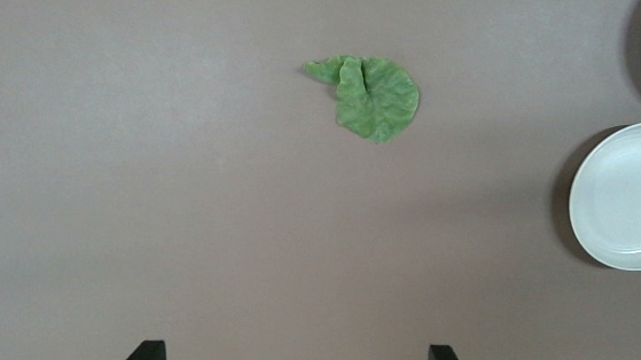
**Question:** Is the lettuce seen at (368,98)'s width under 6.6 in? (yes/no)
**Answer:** yes

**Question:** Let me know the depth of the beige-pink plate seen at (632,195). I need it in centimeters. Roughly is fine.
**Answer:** ~59 cm

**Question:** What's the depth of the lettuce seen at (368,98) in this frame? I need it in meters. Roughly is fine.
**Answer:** ~0.56 m

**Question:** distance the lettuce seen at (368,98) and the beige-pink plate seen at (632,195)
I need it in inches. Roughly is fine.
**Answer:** ~15 in

